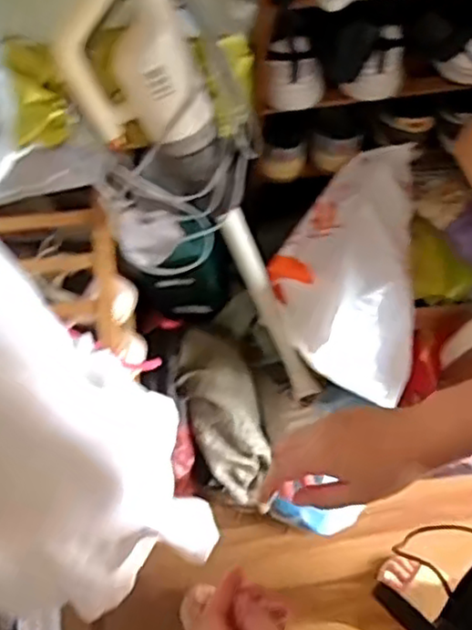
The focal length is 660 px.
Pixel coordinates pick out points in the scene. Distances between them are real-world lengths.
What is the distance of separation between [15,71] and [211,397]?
0.59 metres

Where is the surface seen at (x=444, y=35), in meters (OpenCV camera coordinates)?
(0.280, -0.377, 0.892)

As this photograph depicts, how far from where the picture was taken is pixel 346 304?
1017 mm

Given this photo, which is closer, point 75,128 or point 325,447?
point 325,447

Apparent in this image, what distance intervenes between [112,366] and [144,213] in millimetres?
212

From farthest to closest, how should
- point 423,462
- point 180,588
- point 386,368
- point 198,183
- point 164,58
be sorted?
point 180,588
point 386,368
point 198,183
point 164,58
point 423,462

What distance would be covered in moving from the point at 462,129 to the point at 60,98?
2.168 feet

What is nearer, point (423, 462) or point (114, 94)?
point (423, 462)

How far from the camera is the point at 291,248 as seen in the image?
107.0 centimetres

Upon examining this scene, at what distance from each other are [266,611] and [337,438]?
0.437 feet

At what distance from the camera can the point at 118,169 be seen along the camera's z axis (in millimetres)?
817

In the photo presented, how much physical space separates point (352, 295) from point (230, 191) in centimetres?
26.3

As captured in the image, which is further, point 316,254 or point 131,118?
point 316,254

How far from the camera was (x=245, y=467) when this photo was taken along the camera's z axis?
116.9 centimetres

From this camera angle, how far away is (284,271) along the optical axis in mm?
1079

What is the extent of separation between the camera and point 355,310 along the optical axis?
102.0 cm

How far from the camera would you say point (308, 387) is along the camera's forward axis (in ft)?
4.31

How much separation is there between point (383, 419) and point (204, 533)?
0.39 metres

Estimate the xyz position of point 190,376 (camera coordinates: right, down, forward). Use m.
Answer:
(-0.077, 0.105, 1.126)

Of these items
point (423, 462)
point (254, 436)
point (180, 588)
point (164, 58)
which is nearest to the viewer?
point (423, 462)

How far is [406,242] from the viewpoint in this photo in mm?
1125

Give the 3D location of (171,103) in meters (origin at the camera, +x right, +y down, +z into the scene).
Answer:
(-0.077, -0.252, 0.783)

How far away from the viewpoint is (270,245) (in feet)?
4.17
